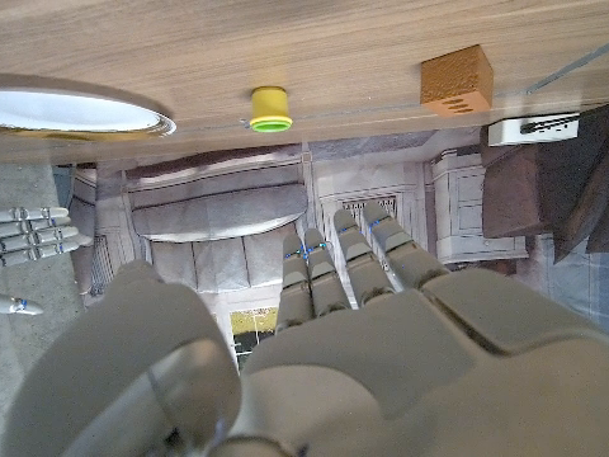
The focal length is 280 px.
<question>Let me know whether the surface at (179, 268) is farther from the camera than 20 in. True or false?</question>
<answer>true</answer>
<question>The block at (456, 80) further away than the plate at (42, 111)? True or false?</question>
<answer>false</answer>
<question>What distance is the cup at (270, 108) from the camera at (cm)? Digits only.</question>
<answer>35.2</answer>
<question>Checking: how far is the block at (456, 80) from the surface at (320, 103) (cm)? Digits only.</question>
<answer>18.7</answer>
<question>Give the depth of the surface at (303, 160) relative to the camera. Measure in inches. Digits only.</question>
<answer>30.6</answer>
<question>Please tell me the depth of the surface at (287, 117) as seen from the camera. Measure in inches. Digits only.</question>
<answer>14.4</answer>
